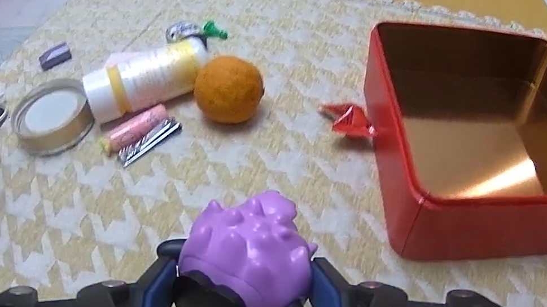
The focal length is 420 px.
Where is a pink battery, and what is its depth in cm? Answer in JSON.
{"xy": [132, 130], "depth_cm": 32.6}
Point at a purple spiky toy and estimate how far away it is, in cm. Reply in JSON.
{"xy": [245, 257], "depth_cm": 12.6}
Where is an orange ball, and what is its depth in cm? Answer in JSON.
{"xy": [229, 89], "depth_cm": 30.5}
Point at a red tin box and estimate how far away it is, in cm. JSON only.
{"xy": [499, 156], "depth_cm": 29.0}
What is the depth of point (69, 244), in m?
0.276
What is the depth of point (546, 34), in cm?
41.2
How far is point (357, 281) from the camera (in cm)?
24.3
